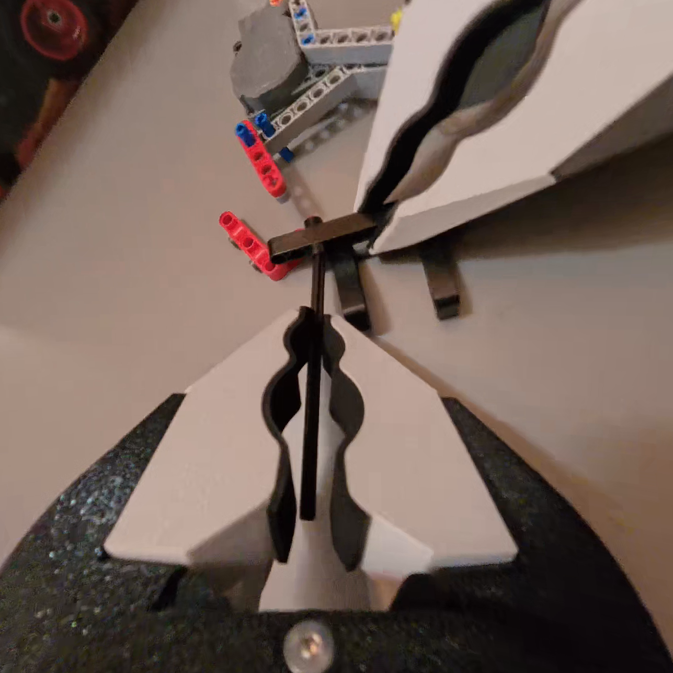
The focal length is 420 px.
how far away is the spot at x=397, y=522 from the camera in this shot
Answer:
The camera is 68 millimeters from the spot at x=397, y=522.
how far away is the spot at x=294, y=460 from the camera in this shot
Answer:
The camera is 155 millimeters from the spot at x=294, y=460.
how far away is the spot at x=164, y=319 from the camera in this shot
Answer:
The camera is 186 millimeters from the spot at x=164, y=319.
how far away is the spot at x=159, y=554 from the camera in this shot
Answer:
The camera is 61 millimeters from the spot at x=159, y=554.
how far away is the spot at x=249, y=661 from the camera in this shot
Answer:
The camera is 46 millimeters from the spot at x=249, y=661.
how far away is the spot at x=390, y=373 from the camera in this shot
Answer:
The camera is 104 millimeters from the spot at x=390, y=373.
